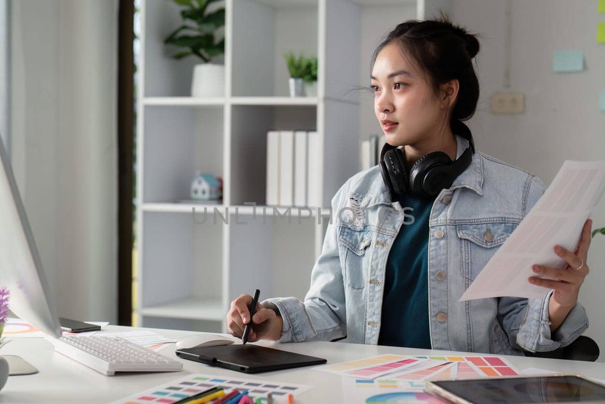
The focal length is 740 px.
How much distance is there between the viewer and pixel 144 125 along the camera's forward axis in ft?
8.94

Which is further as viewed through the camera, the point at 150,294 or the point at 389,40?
the point at 150,294

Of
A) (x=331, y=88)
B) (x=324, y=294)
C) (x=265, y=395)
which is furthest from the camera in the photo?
(x=331, y=88)

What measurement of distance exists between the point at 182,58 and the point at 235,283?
0.95m

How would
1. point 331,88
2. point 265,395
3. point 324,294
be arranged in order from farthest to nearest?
point 331,88 > point 324,294 > point 265,395

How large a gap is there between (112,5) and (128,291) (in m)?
1.16

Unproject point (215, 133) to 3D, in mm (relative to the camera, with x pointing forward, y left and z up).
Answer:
(3032, 358, 279)

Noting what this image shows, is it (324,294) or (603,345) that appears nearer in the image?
(324,294)

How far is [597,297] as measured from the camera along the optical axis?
2.63 m

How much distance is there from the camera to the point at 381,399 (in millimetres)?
1016

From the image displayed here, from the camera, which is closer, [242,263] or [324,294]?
[324,294]

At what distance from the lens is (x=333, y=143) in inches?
102

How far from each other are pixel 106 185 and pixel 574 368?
7.03 feet

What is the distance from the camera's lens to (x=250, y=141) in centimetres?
276

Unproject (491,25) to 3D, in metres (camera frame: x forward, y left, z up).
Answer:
(2.72, -0.69, 0.65)

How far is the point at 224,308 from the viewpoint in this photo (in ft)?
8.77

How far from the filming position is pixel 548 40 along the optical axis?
266cm

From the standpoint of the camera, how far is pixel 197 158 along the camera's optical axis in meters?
3.05

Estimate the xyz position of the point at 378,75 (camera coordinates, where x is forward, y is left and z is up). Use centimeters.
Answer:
(172, -18, 29)

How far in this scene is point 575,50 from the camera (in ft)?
8.61

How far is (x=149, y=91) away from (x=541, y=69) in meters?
1.44

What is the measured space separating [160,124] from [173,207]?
34 cm

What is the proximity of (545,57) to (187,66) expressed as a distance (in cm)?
139
